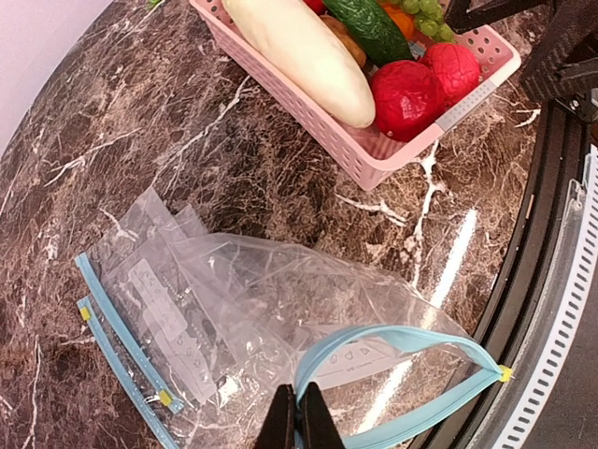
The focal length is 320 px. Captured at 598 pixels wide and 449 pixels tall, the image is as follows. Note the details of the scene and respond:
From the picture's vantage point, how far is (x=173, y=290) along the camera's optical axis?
295 mm

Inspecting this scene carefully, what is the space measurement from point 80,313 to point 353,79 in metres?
0.367

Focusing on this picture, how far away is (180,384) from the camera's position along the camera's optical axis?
0.895 ft

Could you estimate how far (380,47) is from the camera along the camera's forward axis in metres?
0.259

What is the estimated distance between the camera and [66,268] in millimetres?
318

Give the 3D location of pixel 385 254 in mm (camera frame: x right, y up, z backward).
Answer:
(86, -27, -282)

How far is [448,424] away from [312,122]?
0.309 metres

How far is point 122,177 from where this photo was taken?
0.333m

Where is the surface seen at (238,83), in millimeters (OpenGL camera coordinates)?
(-60, 162, -340)

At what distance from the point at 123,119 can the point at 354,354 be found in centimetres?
37.3

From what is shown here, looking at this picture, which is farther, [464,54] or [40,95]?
[40,95]

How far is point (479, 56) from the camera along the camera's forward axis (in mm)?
265

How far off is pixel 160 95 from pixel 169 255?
20.0cm

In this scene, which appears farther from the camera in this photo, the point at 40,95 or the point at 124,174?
the point at 40,95

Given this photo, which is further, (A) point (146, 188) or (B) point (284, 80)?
(A) point (146, 188)

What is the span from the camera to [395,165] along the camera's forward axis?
0.691ft

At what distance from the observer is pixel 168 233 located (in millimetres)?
306

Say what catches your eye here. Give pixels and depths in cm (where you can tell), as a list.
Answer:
- blue zipper [402,339]
- long white radish [294,51]: 22.5 cm
- table [215,159]: 32.2 cm
- cucumber [369,23]: 24.4 cm
- bag [280,290]: 28.6 cm
- pink basket [374,159]
